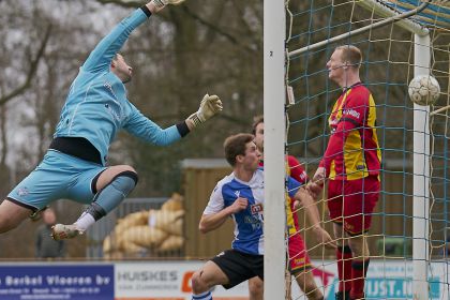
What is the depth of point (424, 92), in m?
15.992
